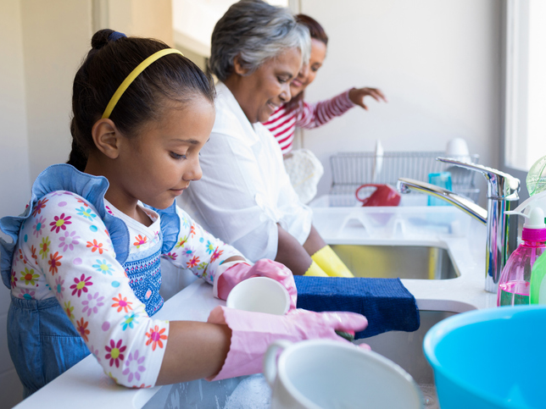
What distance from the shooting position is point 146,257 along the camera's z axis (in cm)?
82

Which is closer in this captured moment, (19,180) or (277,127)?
(19,180)

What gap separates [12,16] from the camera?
145 centimetres

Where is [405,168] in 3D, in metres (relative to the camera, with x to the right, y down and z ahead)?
(0.62, -0.17, 2.18)

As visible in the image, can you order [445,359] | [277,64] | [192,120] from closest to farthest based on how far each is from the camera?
[445,359] < [192,120] < [277,64]

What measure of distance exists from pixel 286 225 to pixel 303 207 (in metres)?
0.26

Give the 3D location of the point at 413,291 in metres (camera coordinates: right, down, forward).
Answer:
(0.25, 0.16, 0.82)

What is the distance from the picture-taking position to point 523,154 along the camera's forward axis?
1850mm

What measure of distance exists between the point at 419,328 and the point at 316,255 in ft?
1.75

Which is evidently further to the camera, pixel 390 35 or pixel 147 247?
pixel 390 35

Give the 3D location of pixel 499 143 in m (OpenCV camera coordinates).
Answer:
(1.01, -0.27, 2.06)

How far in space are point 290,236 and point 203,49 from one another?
1408 mm

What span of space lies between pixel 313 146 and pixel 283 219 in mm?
1098

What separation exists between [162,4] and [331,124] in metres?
0.93

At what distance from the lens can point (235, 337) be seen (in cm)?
56

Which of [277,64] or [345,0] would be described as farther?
[345,0]

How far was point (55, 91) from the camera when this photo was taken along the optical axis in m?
1.54

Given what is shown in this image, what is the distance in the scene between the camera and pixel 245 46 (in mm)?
1199

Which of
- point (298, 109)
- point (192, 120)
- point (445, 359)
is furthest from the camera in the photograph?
point (298, 109)

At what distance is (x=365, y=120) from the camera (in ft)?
7.28

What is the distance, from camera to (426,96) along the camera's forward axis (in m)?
2.13

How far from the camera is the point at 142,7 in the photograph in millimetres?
1839

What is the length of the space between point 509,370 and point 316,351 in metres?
0.17
